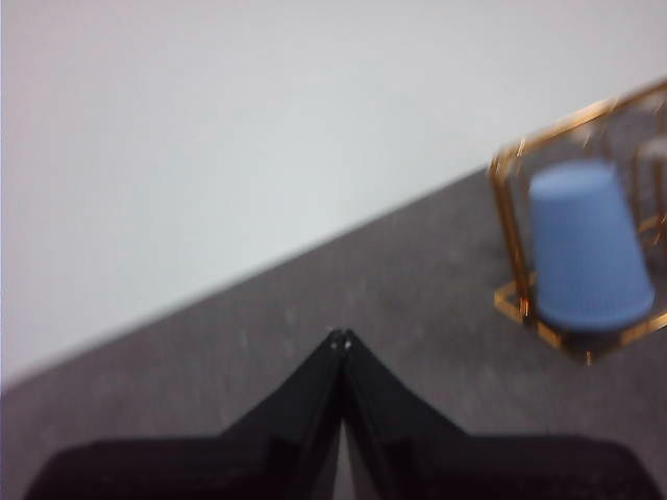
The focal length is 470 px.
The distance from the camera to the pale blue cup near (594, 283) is 34.3 cm.
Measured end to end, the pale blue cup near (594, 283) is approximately 13.0 cm.
